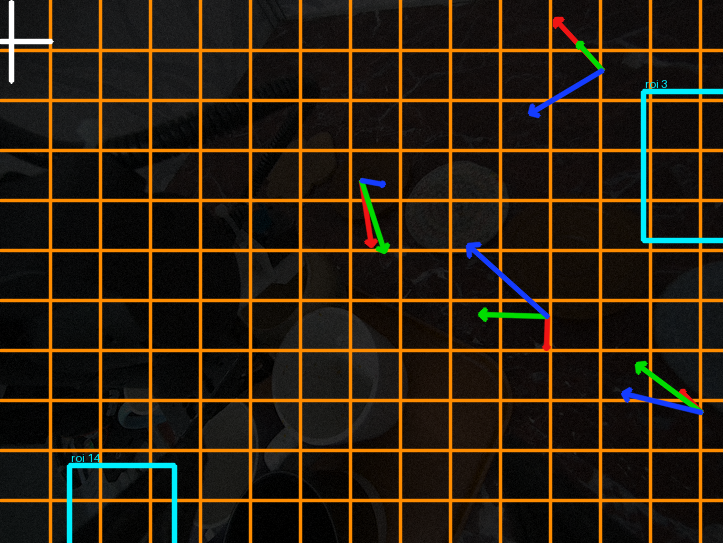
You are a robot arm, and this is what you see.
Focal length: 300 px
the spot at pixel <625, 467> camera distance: 21.6 centimetres
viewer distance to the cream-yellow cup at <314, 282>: 25.3 centimetres
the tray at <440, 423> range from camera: 26.4 centimetres
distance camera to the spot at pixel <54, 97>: 50.1 centimetres
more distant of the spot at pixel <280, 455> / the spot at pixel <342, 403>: the spot at pixel <342, 403>
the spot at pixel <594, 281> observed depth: 25.5 centimetres
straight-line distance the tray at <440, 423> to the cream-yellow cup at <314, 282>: 15.6 centimetres
